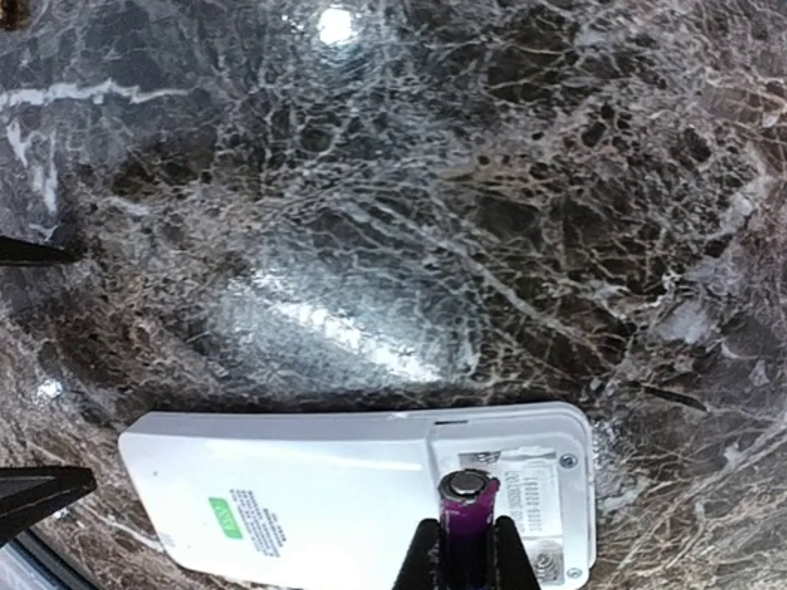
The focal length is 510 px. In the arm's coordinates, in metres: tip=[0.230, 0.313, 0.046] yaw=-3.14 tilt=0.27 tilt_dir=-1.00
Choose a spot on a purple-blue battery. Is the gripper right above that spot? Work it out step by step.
Purple-blue battery: at (468, 490)
Spot straight below the gripper: (464, 538)
Offset right in the image ≈ 0.002 m
Offset up in the image ≈ 0.018 m
Image right, in the arm's axes = (cos(yaw), sin(yaw)) = (cos(-3.14), sin(-3.14)) = (-1.000, -0.002)
Image up, in the arm's axes = (-sin(yaw), cos(yaw)) = (0.002, -1.000)
Move = offset right * image right + offset up * image up = 0.002 * (-1.000, -0.002) + 0.018 * (0.002, -1.000) = (-0.002, -0.018) m
Goal = tip + move = (0.230, 0.313) + (-0.002, -0.018) = (0.228, 0.295) m
Distance to move = sqrt((-0.002)^2 + (-0.018)^2) = 0.018 m
Lined up (within 0.02 m)? 0.018 < 0.02, so yes
